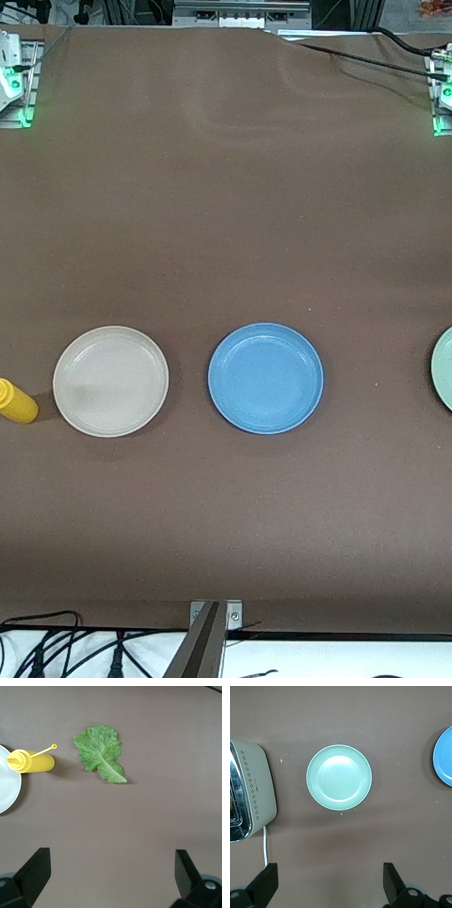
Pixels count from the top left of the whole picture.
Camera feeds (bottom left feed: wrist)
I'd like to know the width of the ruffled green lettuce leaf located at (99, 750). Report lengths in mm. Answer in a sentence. For the ruffled green lettuce leaf located at (99, 750), the width is 109mm.
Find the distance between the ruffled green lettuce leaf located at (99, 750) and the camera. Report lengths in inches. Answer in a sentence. Looking through the camera, the ruffled green lettuce leaf located at (99, 750) is about 21.4in away.
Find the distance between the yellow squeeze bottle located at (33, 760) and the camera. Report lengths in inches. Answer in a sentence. The yellow squeeze bottle located at (33, 760) lies at roughly 17.2in from the camera.
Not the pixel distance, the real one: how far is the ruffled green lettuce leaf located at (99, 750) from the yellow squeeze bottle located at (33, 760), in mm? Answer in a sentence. The direct distance between the ruffled green lettuce leaf located at (99, 750) and the yellow squeeze bottle located at (33, 760) works out to 164mm.
